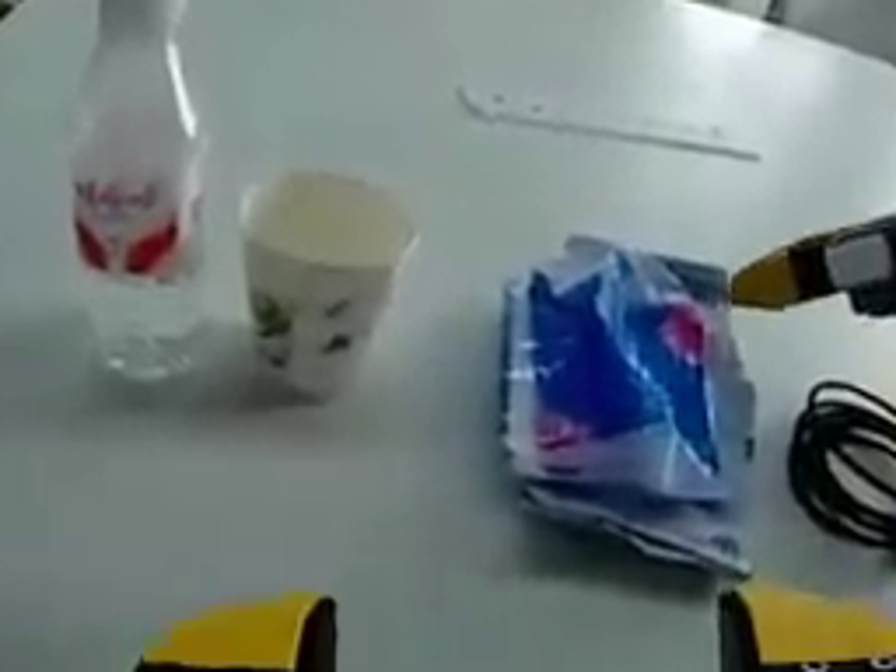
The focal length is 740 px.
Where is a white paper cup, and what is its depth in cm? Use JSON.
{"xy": [323, 232], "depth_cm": 31.0}
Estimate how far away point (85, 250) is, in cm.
24.8
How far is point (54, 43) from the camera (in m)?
0.516
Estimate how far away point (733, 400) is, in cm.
37.6
